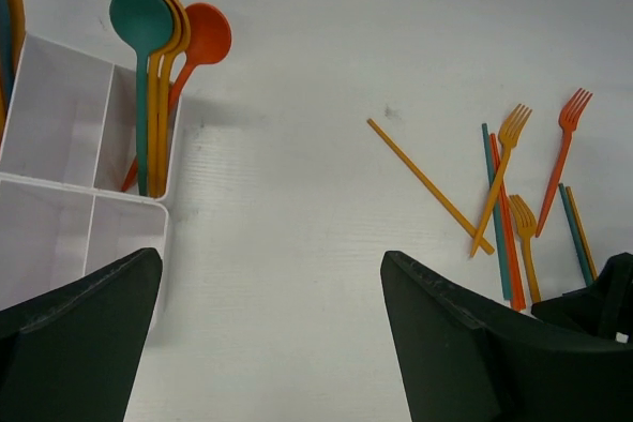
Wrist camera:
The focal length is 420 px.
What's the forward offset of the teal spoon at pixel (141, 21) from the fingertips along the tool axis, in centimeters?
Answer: 20 centimeters
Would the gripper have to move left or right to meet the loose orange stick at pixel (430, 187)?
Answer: right
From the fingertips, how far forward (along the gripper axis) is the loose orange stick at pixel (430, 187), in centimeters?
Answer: 21 centimeters
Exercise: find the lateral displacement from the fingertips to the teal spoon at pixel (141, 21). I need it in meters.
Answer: left: 0.09 meters
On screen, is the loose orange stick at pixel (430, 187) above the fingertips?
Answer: yes
